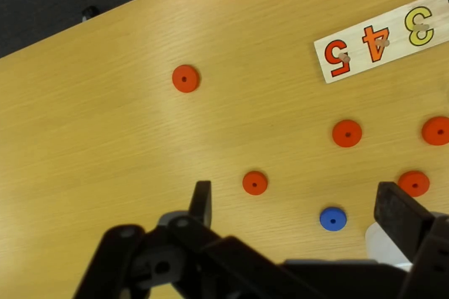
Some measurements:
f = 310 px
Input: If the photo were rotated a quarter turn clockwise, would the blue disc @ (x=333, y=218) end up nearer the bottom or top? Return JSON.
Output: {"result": "bottom"}
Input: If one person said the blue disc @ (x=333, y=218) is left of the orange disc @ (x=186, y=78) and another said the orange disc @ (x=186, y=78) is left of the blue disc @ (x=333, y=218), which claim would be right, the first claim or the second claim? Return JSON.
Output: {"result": "the second claim"}
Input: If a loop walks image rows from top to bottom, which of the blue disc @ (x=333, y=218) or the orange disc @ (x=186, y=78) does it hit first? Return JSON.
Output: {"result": "the orange disc"}
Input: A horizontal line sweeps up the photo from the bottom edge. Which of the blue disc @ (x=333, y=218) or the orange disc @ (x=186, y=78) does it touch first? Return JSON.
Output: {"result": "the blue disc"}
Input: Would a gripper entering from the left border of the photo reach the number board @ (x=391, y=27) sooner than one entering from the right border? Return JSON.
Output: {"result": "no"}
